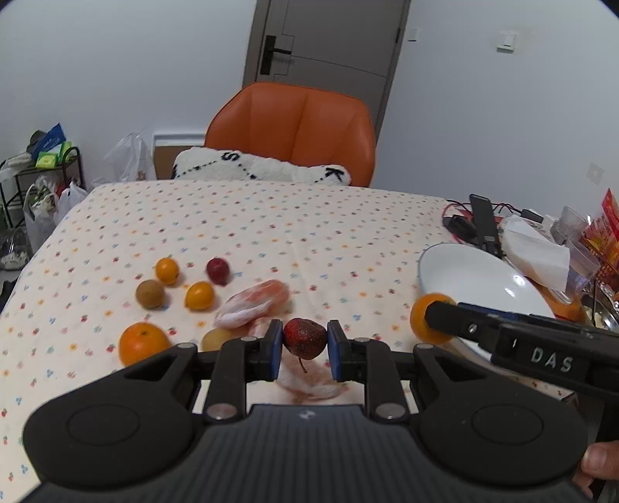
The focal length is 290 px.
### Distance, the bench located at (271,232) to the dark red fruit located at (305,341)? Answer in cm.
24.0 centimetres

### I'd like the distance from the camera to the dark red fruit located at (305,341). Answer in cm.
13.6 centimetres

### Which has the lower depth value, the surface at (231,244) or the surface at (466,93)?
the surface at (231,244)

### depth from camera for the bench located at (271,232)
Answer in cm.
36.0 centimetres

### how far away is the surface at (107,330) from the camera in this shot
Answer in cm.
19.6 centimetres

### I'd like the distance from the camera to the surface at (361,314). Answer in cm.
27.2 centimetres

### Range to the surface at (309,105)? Answer in cm.
74.8 centimetres

